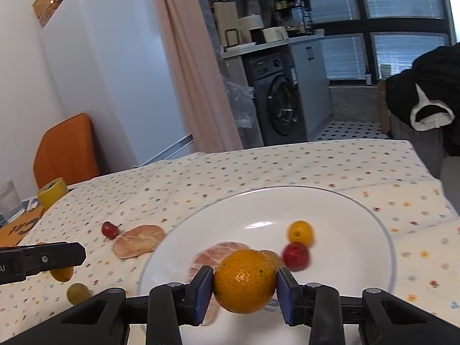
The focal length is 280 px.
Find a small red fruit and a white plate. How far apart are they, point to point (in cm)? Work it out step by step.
Small red fruit: at (295, 255), depth ≈ 22.5 cm
White plate: at (353, 256), depth ≈ 21.5 cm
Gap in the image plane ≈ 4.8 cm
Depth gap = 22.5 - 21.5 = 1.0 cm
Straight-line distance = √(gap in the image plane² + depth gap²) = √(4.8² + 1.0²) = 4.9 cm
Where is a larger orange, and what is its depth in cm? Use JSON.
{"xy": [245, 275], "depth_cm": 12.6}
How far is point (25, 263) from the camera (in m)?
0.121
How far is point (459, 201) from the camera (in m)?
0.663
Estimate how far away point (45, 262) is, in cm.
13.8
